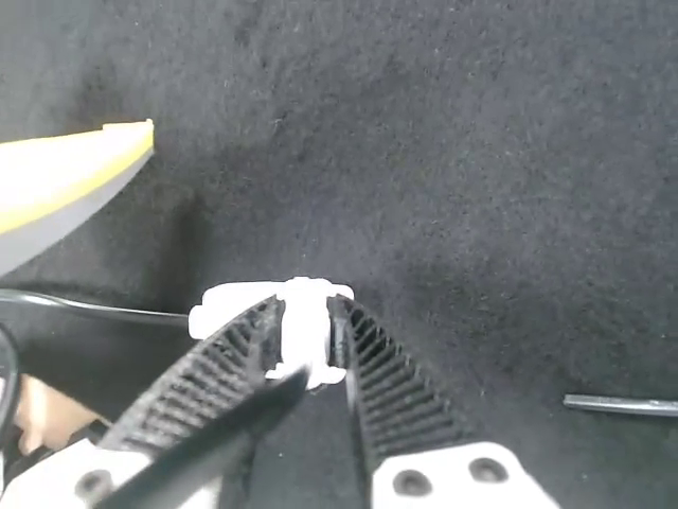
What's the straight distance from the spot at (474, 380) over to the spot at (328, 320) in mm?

About 65 millimeters

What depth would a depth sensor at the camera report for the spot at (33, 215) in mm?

About 117 millimeters

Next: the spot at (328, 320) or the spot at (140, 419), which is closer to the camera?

The spot at (140, 419)

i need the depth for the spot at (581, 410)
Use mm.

About 156 millimeters

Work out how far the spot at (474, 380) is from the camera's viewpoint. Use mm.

About 162 millimeters

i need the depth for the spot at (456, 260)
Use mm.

About 160 millimeters

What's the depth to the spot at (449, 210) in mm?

About 159 millimeters

